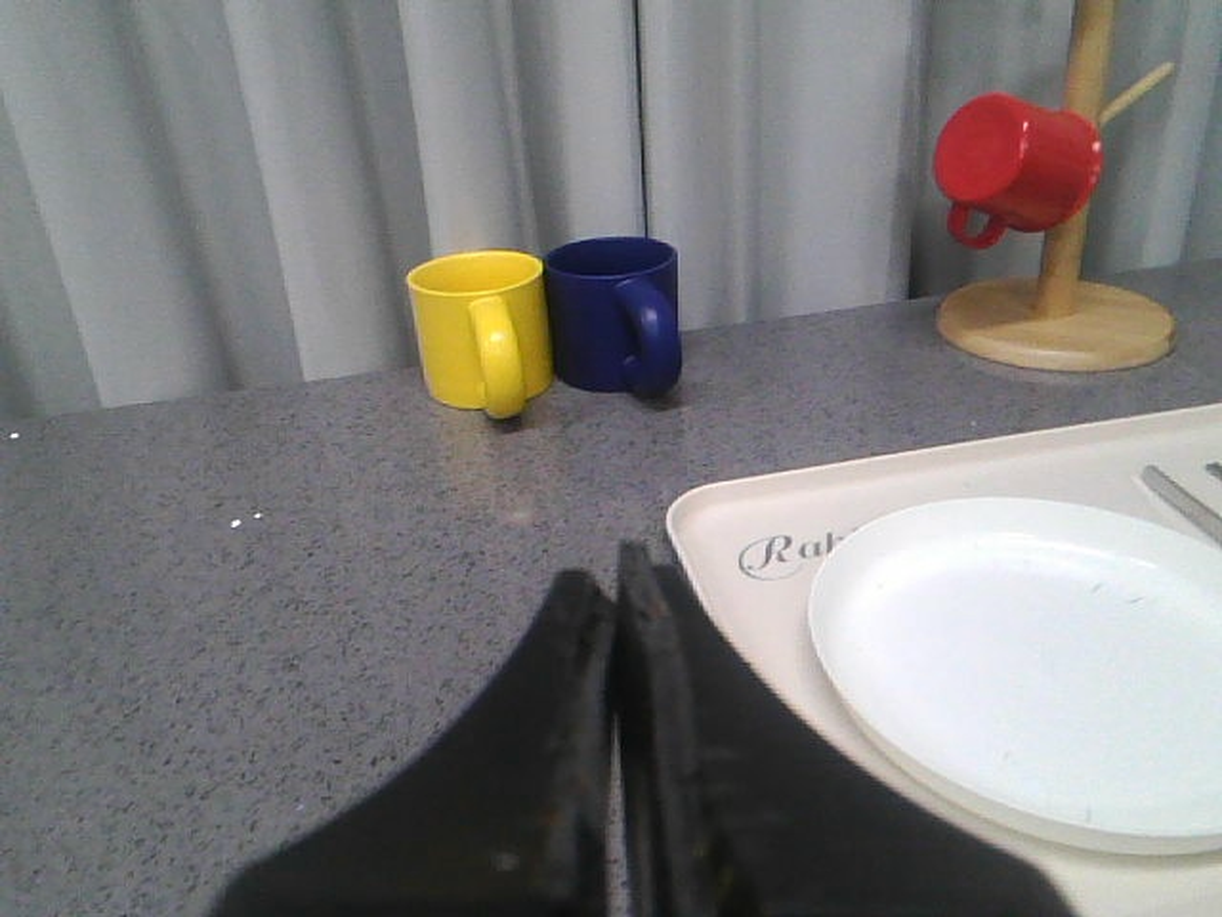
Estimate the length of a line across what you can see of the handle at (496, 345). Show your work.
True size ≈ 7.4 cm
Edge pixels: (488, 296), (509, 416)
Size in pixels = √((509 - 488)² + (416 - 296)²) = 122 px
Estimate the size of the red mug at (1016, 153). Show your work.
True size ≈ 8.3 cm
Edge pixels: (1003, 94), (1034, 230)
Size in pixels = √((1034 - 1003)² + (230 - 94)²) = 139 px
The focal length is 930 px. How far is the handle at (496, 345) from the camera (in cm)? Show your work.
Depth = focal length × true size / size in pixels = 930 × 7.4 / 122 = 56.4 cm
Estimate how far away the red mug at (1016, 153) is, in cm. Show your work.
Depth = focal length × true size / size in pixels = 930 × 8.3 / 139 = 55.5 cm
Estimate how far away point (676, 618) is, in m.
0.10
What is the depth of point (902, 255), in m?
0.70
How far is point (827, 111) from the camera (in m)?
0.65
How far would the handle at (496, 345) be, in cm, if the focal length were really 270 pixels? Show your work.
Depth = focal length × true size / size in pixels = 270 × 7.4 / 122 = 16.4 cm
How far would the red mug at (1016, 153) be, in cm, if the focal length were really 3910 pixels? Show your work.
Depth = focal length × true size / size in pixels = 3910 × 8.3 / 139 = 233.5 cm
